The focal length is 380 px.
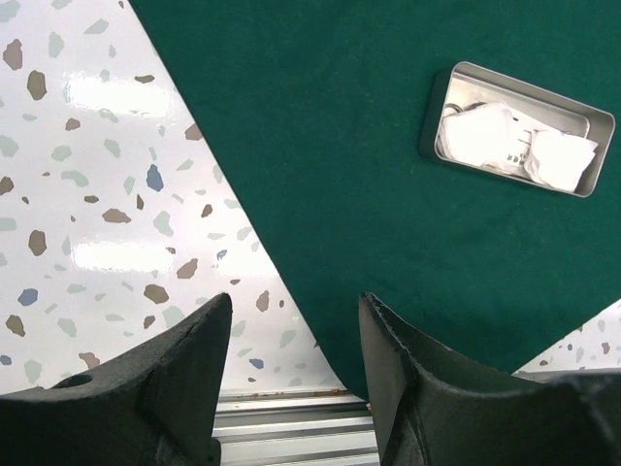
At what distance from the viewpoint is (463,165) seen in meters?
0.364

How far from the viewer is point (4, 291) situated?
0.972ft

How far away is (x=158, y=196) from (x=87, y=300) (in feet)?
0.346

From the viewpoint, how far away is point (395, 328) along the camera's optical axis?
106mm

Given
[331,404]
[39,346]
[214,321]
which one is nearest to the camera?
[214,321]

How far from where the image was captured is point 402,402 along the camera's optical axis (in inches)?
3.25

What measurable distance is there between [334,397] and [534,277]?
0.869 feet

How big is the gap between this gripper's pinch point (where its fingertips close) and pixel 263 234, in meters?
0.199

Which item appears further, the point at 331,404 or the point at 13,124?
the point at 331,404

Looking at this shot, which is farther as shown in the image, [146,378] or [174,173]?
[174,173]

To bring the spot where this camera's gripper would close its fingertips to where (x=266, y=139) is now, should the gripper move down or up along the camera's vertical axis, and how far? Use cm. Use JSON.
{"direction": "up", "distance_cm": 10.8}

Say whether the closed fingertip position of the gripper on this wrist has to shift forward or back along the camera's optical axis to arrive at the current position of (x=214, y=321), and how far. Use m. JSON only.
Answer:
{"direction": "back", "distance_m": 0.027}

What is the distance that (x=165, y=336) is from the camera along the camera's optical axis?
0.100m

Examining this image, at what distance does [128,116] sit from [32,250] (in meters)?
0.131

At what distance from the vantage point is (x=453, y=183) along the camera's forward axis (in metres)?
0.382

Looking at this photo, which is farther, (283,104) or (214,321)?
(283,104)

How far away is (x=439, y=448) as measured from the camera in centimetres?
6.2

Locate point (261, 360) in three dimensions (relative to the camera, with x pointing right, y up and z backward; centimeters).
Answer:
(-5.4, -12.0, -36.5)

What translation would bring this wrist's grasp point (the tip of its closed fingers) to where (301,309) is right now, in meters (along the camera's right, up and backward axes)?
(-0.007, -0.046, -0.216)

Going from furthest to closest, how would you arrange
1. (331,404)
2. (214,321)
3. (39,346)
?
(331,404) → (39,346) → (214,321)

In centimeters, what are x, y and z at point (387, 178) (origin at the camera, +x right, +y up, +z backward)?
(6.8, 5.5, -36.2)

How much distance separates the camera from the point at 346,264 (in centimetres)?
36.8

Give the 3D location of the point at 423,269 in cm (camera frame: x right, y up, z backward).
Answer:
(11.1, -3.4, -39.2)

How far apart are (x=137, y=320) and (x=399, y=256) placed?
251mm

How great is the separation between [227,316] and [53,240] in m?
0.239

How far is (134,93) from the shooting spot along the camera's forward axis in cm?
29.5

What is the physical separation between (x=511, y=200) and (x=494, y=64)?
0.458ft
